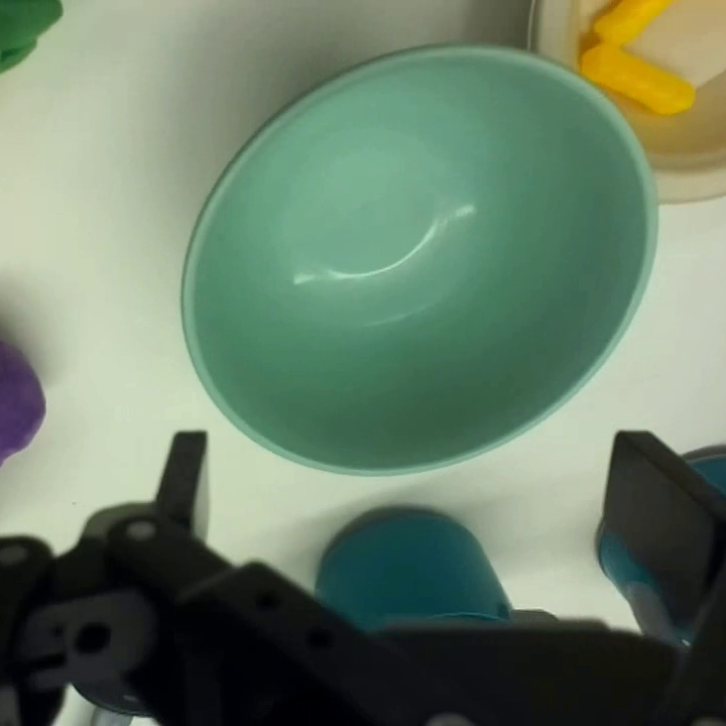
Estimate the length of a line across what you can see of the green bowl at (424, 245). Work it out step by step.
Actual size ≈ 16.8 cm
Edges: (197, 370), (640, 149)
Size in pixels = √((640 − 197)² + (370 − 149)²) = 495 px
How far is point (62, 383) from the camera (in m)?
0.369
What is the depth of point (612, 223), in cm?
27.4
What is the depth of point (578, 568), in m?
0.522
